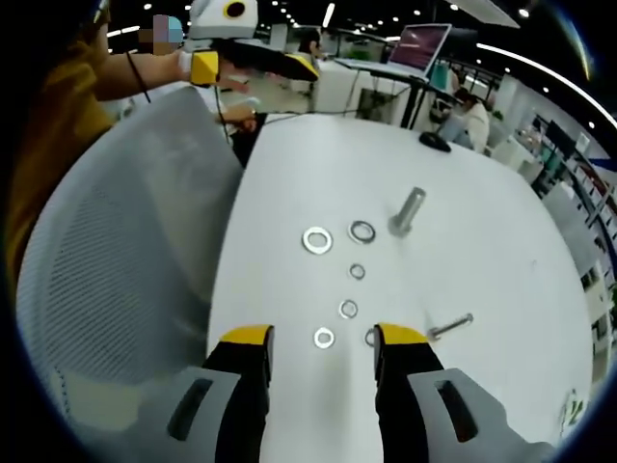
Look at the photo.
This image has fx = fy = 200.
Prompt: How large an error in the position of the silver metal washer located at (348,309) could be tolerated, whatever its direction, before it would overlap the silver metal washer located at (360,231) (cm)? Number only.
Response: 7.2

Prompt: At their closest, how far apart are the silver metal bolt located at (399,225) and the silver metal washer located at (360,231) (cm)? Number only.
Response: 2.4

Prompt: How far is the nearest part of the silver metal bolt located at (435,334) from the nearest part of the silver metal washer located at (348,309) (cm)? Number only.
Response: 8.3

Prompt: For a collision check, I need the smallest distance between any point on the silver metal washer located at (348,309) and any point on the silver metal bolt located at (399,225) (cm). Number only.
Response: 11.0

